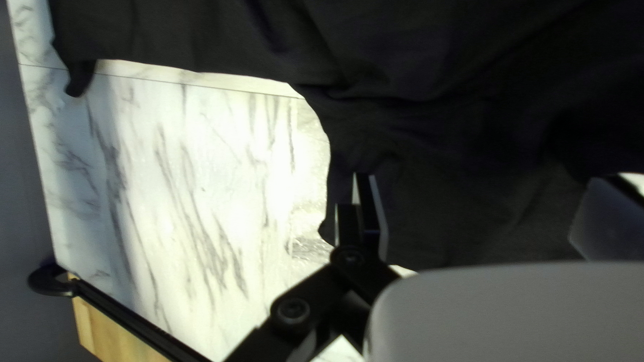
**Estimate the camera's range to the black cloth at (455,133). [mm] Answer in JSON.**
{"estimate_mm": 199}

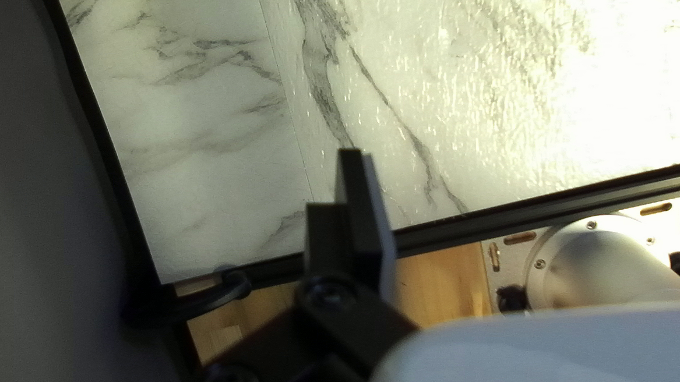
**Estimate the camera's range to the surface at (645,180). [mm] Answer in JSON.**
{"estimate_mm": 573}

